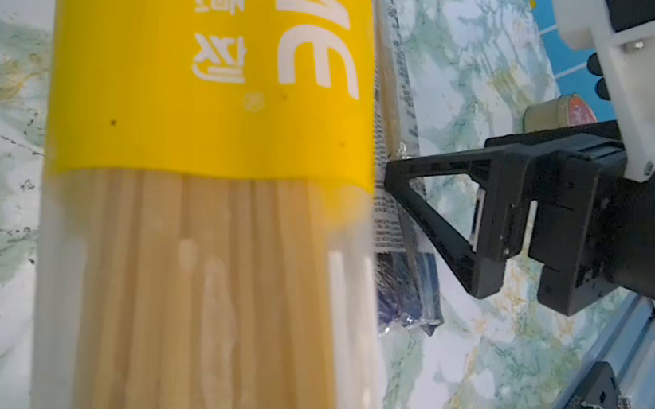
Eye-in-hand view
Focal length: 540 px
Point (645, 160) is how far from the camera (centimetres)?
26.0 cm
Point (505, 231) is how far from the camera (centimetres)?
25.5 cm
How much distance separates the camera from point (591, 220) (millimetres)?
251 mm
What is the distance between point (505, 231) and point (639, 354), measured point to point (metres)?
0.497 m
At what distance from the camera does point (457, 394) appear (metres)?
0.381 m
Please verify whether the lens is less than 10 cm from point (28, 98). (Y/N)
N
